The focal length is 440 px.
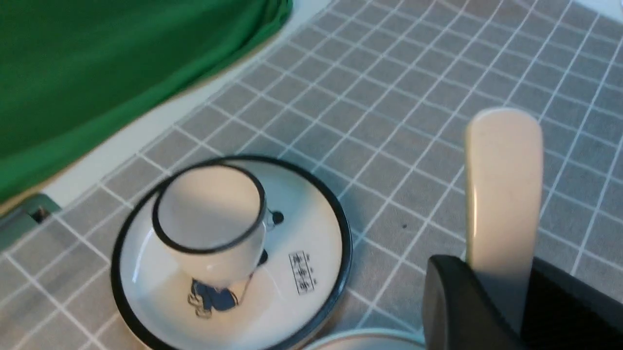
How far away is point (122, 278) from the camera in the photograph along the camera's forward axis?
0.333m

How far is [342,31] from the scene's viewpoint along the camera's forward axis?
59.0cm

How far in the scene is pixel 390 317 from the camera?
334mm

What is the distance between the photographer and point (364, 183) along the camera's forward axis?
1.376 feet

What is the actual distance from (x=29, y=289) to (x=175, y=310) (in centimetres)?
12.2

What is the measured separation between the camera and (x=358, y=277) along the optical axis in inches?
13.98

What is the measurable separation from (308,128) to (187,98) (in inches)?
5.78

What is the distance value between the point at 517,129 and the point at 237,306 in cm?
27.8

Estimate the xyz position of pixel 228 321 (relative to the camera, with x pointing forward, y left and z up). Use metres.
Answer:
(0.328, 0.063, -0.105)

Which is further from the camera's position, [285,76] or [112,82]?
[285,76]

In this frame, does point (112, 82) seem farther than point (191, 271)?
Yes

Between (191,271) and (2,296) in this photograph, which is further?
(2,296)

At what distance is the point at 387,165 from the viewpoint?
0.434m

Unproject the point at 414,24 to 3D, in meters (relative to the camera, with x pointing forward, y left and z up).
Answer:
(0.599, -0.138, 0.212)

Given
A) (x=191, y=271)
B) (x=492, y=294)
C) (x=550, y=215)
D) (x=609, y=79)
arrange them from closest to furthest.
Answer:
1. (x=492, y=294)
2. (x=191, y=271)
3. (x=550, y=215)
4. (x=609, y=79)

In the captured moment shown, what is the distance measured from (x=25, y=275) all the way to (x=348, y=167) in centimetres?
29.3

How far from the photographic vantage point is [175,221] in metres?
0.300

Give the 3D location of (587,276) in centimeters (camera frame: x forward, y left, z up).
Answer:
(35.3, -21.9, -7.7)

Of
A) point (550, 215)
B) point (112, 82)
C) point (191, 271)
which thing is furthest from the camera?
point (112, 82)

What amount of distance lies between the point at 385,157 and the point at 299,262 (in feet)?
0.484

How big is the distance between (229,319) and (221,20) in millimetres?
357

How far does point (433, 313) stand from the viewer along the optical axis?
0.348 feet

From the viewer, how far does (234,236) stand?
298 millimetres
